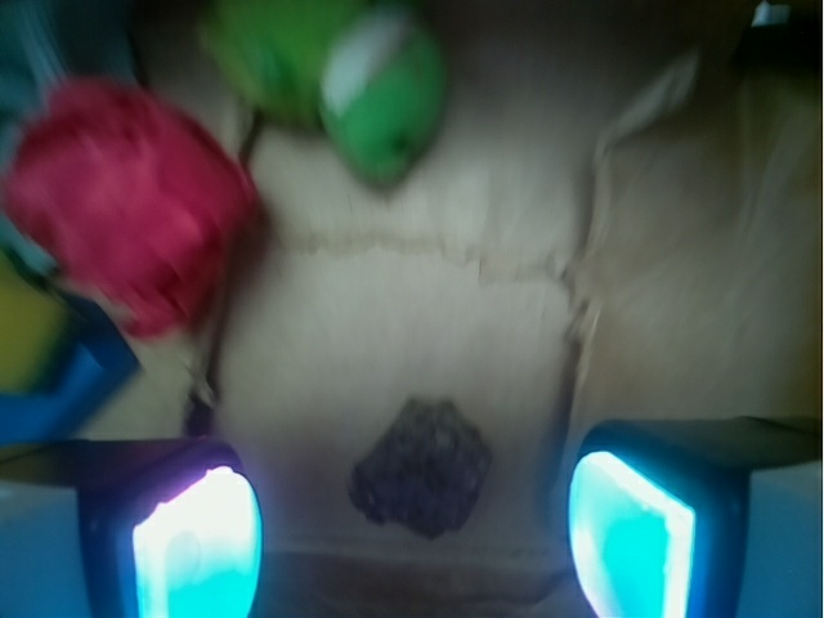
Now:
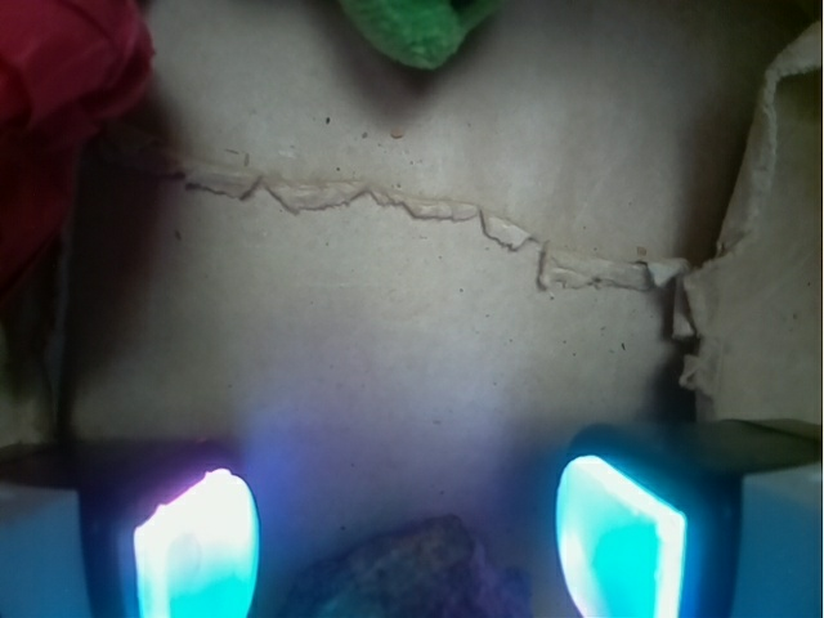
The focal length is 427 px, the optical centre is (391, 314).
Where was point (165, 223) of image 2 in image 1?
[273, 268]
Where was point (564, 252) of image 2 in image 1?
[495, 261]
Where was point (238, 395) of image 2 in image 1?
[315, 353]
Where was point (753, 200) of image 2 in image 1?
[601, 219]
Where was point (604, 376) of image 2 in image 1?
[530, 335]
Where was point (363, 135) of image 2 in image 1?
[370, 207]
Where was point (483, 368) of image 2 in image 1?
[449, 333]
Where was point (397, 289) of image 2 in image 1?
[394, 291]
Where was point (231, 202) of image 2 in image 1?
[305, 256]
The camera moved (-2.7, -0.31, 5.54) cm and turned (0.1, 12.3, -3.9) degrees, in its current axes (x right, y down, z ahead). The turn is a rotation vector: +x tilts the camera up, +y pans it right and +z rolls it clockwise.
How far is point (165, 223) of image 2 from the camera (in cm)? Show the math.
Match in image 1: (273, 268)
Lens distortion: small
Corrected for the turn = (273, 268) rotated by (-0.1, -12.3, 3.9) degrees = (170, 253)
Parallax in y = 253 − 223 = 30 px
Pixels from centre = 253 − 314 = -61 px
Depth = (focal length × move down − pixels from centre × move ahead) ÷ parallax = (427 × (-0.31) − (-61) × 5.54) ÷ 30 = (-132.37 − (-337.94)) ÷ 30 = 205.57 ÷ 30 = 6.9 cm
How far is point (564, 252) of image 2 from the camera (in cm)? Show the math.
Match in image 1: (495, 261)
Lens distortion: small
Corrected for the turn = (495, 261) rotated by (-0.1, -12.3, 3.9) degrees = (405, 267)
Parallax in x = 405 − 564 = -159 px
Pixels from centre = 405 − 391 = 14 px
Depth = (focal length × move right − pixels from centre × move ahead) ÷ parallax = (427 × (-2.7) − 14 × 5.54) ÷ (-159) = (-1152.9 − 77.56) ÷ (-159) = -1230.46 ÷ (-159) = 7.7 cm
